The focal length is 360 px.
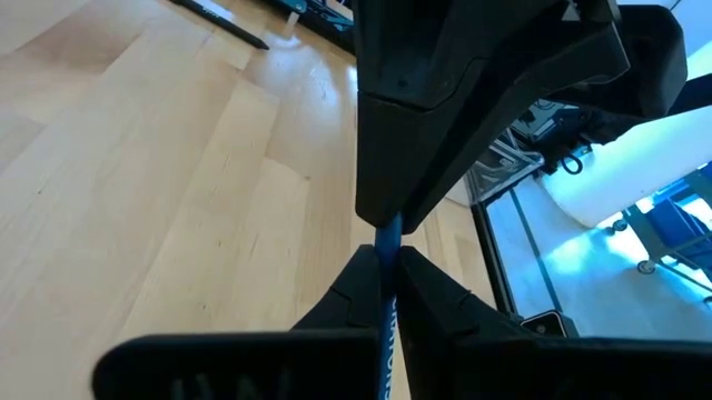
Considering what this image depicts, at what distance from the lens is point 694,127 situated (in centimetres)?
255.4

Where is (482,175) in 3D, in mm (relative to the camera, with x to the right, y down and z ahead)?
(157, -37, 459)

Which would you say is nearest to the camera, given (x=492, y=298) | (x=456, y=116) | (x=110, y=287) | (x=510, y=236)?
(x=456, y=116)

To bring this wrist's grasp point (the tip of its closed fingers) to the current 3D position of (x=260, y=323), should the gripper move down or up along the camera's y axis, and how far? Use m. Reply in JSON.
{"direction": "down", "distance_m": 0.061}

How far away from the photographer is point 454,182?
0.110 meters

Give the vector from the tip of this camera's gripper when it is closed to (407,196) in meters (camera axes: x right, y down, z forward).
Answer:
(0.004, -0.021, -0.007)

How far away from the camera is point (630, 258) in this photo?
3276mm

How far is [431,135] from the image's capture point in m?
0.094

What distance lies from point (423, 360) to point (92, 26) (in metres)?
0.392

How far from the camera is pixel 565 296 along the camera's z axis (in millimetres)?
2231

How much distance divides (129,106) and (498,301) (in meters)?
0.407

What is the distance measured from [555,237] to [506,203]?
497 millimetres

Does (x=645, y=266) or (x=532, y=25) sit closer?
(x=532, y=25)

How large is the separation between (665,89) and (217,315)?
0.818ft

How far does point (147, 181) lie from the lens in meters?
0.255

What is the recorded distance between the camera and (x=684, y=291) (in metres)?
3.460

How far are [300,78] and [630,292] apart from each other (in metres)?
3.373

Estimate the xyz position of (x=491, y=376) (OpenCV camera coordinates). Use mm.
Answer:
(16, 21, 44)

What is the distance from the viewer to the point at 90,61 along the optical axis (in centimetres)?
28.9

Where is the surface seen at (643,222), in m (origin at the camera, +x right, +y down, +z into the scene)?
(2.540, 0.169, 3.183)

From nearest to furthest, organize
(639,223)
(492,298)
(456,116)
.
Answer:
(456,116)
(492,298)
(639,223)

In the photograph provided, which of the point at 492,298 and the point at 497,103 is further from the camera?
the point at 492,298

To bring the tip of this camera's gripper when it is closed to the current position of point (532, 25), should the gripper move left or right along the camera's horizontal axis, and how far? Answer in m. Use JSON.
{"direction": "right", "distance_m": 0.037}

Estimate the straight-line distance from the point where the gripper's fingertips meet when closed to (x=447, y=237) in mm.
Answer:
326

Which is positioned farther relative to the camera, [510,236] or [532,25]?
[510,236]

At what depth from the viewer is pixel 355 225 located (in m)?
0.346

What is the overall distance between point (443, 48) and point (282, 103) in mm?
339
